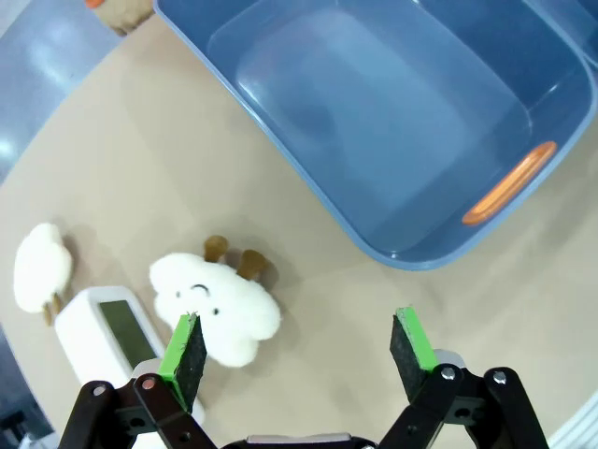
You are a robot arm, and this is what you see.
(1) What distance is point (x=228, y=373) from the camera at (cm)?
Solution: Approximately 25.8 centimetres.
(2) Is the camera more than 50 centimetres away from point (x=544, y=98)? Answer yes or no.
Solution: no
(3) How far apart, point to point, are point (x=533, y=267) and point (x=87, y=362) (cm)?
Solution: Roughly 35.3 centimetres in a straight line.
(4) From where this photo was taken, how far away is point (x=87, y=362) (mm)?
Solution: Close to 203 millimetres.
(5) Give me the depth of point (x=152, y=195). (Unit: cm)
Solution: Looks like 28.1 centimetres.
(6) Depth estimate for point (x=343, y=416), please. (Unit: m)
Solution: That's 0.241 metres.
